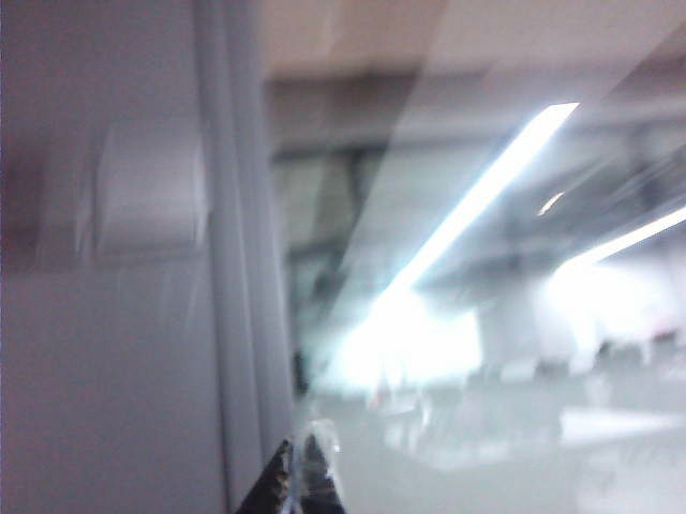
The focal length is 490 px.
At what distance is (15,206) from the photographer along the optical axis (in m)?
0.423

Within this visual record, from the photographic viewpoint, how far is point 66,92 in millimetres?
462

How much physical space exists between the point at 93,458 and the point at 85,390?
5.2 cm

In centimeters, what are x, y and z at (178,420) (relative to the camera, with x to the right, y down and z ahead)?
(-13.4, 13.0, 38.6)

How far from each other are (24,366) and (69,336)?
38 mm

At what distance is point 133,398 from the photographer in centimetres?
38.7

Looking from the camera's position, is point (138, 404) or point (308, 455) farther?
point (138, 404)

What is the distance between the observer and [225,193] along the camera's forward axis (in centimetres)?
45.6

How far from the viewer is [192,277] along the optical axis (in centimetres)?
43.1

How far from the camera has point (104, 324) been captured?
40.6cm

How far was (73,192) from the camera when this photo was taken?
0.434 m

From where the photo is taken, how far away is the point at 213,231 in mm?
444

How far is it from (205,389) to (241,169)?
20.3 cm

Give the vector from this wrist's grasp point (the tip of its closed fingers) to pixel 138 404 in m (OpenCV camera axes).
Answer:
(-0.157, 0.080, 0.291)

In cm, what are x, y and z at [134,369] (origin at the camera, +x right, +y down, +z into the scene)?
(-17.3, 9.3, 39.6)

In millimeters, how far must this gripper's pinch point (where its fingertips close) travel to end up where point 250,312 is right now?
342

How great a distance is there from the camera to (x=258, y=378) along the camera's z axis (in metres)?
0.409

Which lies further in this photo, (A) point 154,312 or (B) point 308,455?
(A) point 154,312

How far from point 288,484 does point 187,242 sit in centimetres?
38.7

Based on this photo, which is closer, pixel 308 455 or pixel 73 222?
pixel 308 455

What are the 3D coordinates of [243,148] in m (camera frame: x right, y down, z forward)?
(-0.102, -0.104, 0.473)

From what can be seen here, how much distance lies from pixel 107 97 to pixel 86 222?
12.5cm

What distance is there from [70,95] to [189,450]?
34.2cm

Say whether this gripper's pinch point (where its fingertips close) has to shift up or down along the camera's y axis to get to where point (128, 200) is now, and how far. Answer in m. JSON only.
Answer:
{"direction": "up", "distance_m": 0.086}
